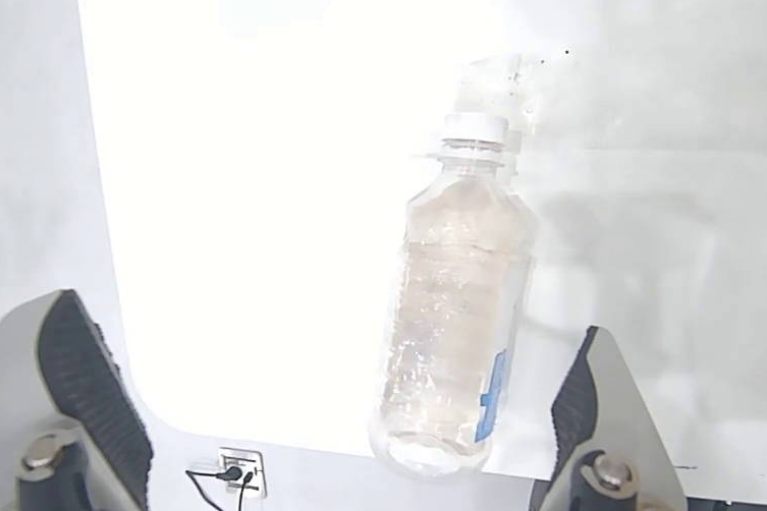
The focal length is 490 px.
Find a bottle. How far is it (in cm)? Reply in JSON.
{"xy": [466, 257], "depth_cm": 24.7}
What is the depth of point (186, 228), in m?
0.33
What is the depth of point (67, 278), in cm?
118.7
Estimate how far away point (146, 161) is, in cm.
32.9
